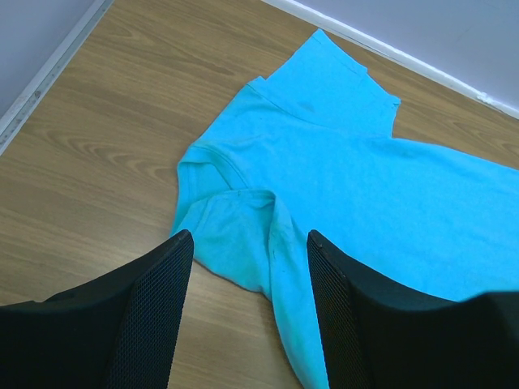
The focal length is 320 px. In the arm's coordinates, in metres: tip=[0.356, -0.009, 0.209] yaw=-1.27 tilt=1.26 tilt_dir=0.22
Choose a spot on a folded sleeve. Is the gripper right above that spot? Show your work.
Folded sleeve: at (244, 235)
Where the gripper would land: (208, 284)
Gap right in the picture ≈ 0.035 m
Gap up in the picture ≈ 0.052 m
Picture right, in the arm's axes = (cos(yaw), sin(yaw)) = (cos(-1.27), sin(-1.27)) = (0.296, -0.955)
Picture up, in the arm's axes = (-sin(yaw), cos(yaw)) = (0.955, 0.296)
Move = gap right × picture right + gap up × picture up = 0.035 × (0.296, -0.955) + 0.052 × (0.955, 0.296) = (0.060, -0.018) m
Target = tip + move = (0.356, -0.009) + (0.060, -0.018) = (0.416, -0.027) m
Distance to move = √(0.060² + (-0.018)²) = 0.063 m
Lined up (within 0.02 m)? 0.063 ≥ 0.02, so no
